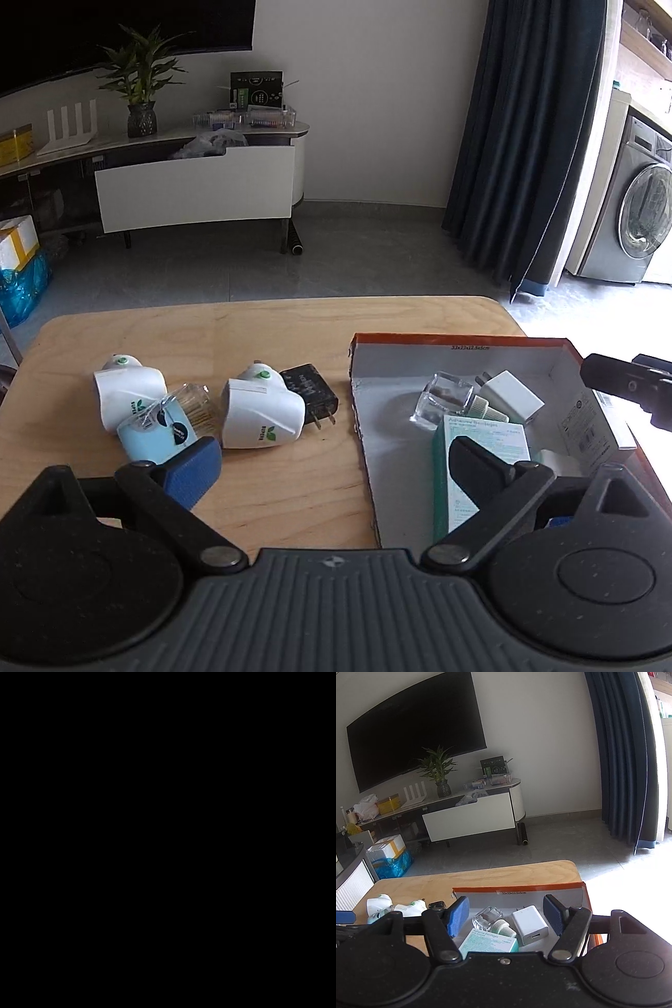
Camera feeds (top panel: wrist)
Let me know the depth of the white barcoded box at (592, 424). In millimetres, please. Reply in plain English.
The picture puts the white barcoded box at (592, 424) at a depth of 262 mm.
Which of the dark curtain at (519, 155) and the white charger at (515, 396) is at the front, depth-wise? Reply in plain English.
In the depth comparison of the dark curtain at (519, 155) and the white charger at (515, 396), the closer one is the white charger.
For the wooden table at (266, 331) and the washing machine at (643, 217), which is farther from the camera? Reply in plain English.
Of the wooden table at (266, 331) and the washing machine at (643, 217), the one farther from the camera is the washing machine.
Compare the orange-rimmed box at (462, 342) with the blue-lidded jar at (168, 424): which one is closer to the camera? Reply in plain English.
Between the orange-rimmed box at (462, 342) and the blue-lidded jar at (168, 424), the one that comes first in depth is the blue-lidded jar.
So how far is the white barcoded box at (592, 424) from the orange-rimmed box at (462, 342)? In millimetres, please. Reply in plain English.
The straight-line distance between the white barcoded box at (592, 424) and the orange-rimmed box at (462, 342) is 135 mm.
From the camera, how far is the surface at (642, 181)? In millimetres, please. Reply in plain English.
The picture puts the surface at (642, 181) at a depth of 1148 mm.
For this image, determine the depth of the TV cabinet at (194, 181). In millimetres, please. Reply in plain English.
In this image, the depth of the TV cabinet at (194, 181) is roughly 974 mm.
